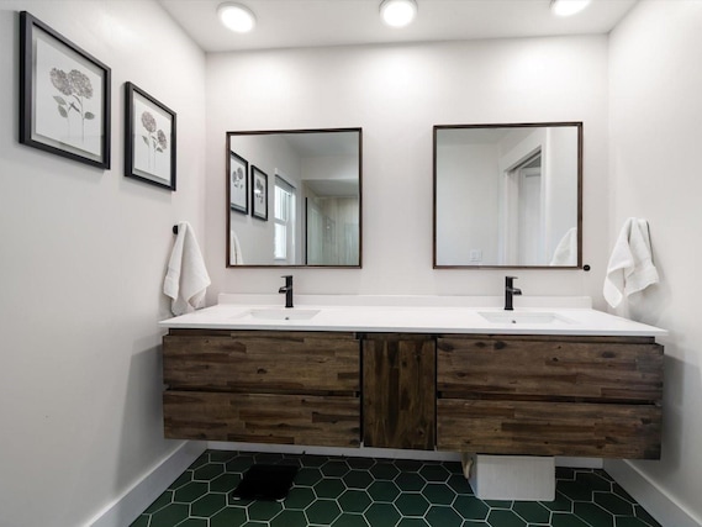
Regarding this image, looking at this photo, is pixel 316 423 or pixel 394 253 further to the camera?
pixel 394 253

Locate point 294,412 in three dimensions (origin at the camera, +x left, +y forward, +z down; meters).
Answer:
(0.23, 1.35, 0.63)

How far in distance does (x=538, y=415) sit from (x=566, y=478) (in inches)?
28.8

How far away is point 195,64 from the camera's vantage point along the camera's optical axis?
74.3 inches

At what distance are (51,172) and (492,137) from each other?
76.7 inches

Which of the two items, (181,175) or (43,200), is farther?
(181,175)

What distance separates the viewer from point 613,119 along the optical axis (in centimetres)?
163

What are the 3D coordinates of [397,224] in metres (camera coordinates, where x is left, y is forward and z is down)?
(-0.28, 1.84, -0.23)

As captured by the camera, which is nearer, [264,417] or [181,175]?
[264,417]

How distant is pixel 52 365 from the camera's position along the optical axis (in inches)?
44.4

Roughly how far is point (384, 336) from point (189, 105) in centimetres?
167

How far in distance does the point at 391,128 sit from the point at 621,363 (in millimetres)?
1567

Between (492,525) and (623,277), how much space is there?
4.15ft

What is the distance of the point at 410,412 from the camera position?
50.7 inches

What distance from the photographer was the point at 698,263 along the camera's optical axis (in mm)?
1133

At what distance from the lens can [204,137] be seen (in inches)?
77.8

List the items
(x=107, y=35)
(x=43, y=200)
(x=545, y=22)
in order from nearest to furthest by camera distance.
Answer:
(x=43, y=200), (x=107, y=35), (x=545, y=22)

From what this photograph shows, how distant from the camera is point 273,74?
1.92 metres

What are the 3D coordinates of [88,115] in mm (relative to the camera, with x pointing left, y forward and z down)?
(970, 1233, -550)

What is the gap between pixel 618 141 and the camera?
1.59m

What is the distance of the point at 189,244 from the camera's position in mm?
1696

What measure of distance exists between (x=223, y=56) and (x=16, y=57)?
1154 mm

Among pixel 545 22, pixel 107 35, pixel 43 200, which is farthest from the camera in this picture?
pixel 545 22
